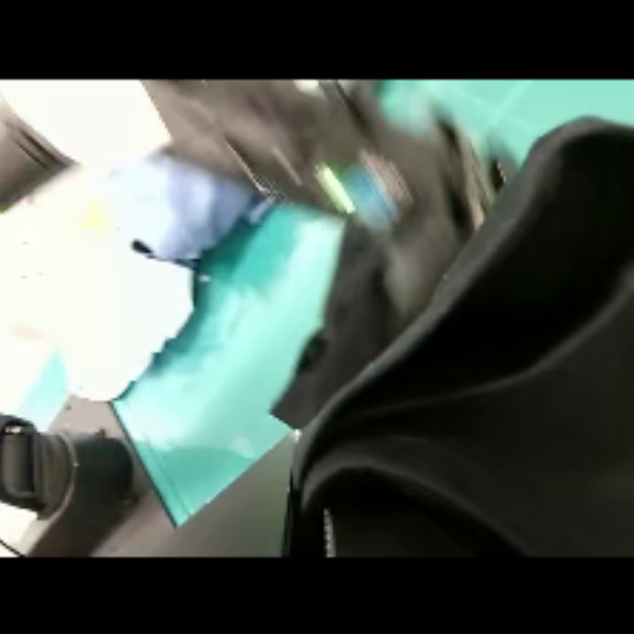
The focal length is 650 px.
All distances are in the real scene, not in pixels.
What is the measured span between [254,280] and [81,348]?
0.30 metres

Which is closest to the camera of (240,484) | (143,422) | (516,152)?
(240,484)

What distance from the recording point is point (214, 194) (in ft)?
2.30

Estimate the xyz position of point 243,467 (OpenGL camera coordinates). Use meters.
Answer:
(-0.070, -0.143, -0.609)

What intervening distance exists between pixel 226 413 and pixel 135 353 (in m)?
0.17

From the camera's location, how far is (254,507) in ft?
0.39

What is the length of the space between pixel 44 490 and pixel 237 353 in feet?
0.75

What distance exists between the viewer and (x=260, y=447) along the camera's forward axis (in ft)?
1.98

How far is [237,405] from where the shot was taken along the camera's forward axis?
63.4 centimetres

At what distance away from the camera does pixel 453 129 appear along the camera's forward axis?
1.826 feet

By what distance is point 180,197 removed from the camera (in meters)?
0.72

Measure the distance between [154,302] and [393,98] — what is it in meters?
0.35

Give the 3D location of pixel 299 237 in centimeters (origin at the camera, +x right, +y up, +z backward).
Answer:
(-1.7, 7.7, -63.9)

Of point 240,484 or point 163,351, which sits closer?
point 240,484

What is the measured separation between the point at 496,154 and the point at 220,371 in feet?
1.07

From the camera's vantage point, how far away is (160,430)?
696mm

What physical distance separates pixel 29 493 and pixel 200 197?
1.146 feet

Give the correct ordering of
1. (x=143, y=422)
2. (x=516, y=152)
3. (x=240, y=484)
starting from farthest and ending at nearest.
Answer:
(x=143, y=422)
(x=516, y=152)
(x=240, y=484)

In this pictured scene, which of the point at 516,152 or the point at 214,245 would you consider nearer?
the point at 516,152

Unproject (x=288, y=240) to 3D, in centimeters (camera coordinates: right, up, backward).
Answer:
(-2.8, 7.6, -64.8)

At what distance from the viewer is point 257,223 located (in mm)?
682

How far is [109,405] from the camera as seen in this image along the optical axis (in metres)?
0.76
